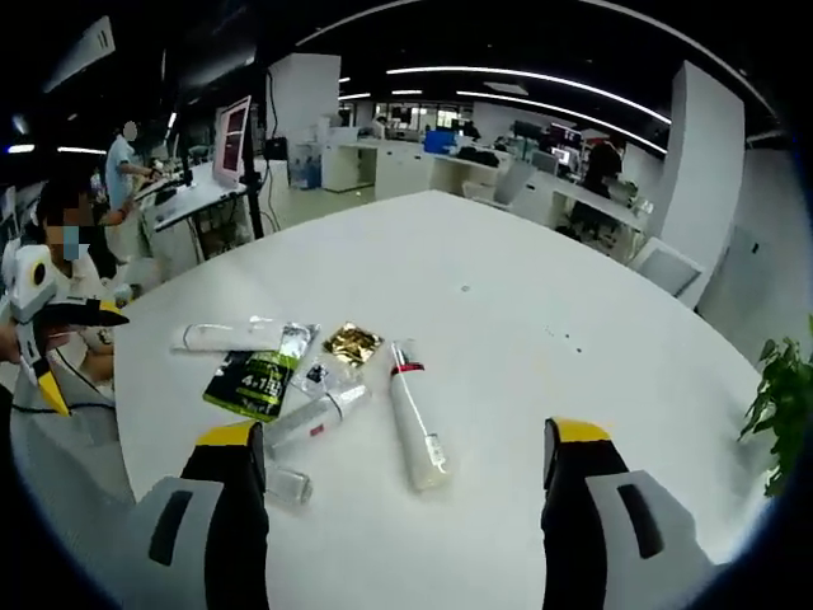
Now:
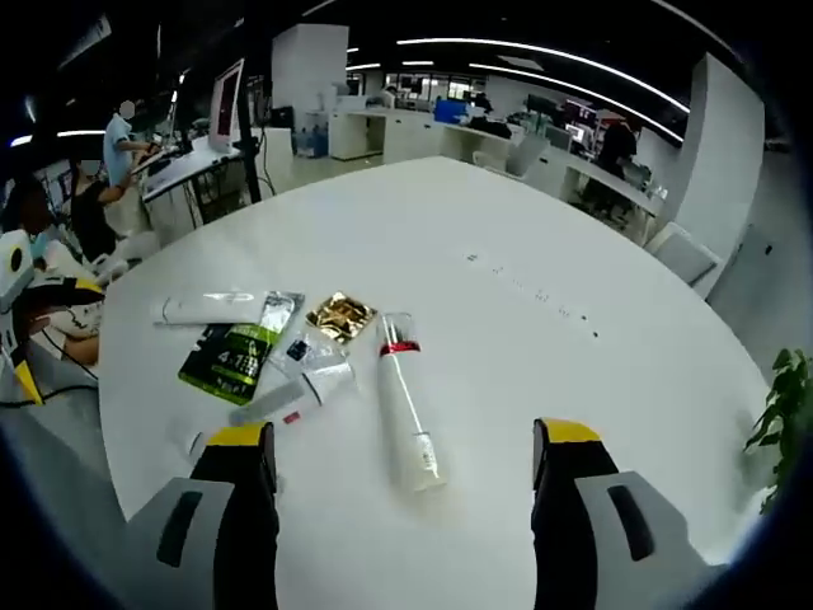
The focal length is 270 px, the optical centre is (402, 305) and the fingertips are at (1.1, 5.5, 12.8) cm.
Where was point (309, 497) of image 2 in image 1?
[334, 495]
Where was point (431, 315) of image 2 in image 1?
[433, 339]
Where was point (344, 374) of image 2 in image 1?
[361, 392]
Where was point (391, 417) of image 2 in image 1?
[404, 426]
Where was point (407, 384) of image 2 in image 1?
[414, 398]
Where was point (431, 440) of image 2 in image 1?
[438, 440]
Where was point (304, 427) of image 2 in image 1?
[328, 438]
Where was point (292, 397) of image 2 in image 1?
[316, 413]
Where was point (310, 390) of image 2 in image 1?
[333, 407]
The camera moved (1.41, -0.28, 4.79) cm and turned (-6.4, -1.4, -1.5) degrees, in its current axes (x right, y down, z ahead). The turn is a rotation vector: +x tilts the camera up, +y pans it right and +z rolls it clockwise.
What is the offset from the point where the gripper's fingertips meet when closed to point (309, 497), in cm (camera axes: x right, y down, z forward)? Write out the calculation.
Match in image 1: (334, 495)
Lens distortion: large, but it has little effect on this depth
With the camera's turn undone = (334, 495) rotated by (6.4, 1.4, 1.5) degrees = (341, 451)
Shift in y = 451 - 497 = -46 px
Pixels from centre = 451 - 305 = 146 px
Depth = (focal length * move down - pixels from centre * move ahead) / shift = (270 * (-0.28) - 146 * 4.79) / (-46) = (-75.6 - 699.34) / (-46) = -774.94 / (-46) = 16.8 cm
Right of the camera ≈ -7.6 cm
Down from the camera ≈ 15.6 cm
Offset = (right, down, depth) - fingertips = (-7.6, 15.6, 16.8) - (1.1, 5.5, 12.8) = (-8.7, 10.1, 4.0) cm
Between the fingers? no
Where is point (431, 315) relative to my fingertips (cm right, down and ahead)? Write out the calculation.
Match in image 1: (433, 339)
Lens distortion: small
With the camera's turn undone = (433, 339) rotated by (6.4, 1.4, 1.5) degrees = (439, 310)
Shift in x = 439 - 431 = 8 px, too small to triangulate
Estimated depth ≈ 32.3 cm
Right of the camera = (x - centre x) * depth / focal length = (431 - 402) * 32.3 / 270 = 3.5 cm
Down from the camera = (y - centre y) * depth / focal length = (315 - 305) * 32.3 / 270 = 1.2 cm
Offset = (right, down, depth) - fingertips = (3.5, 1.2, 32.3) - (1.1, 5.5, 12.8) = (2.4, -4.3, 19.5) cm
Between the fingers? no
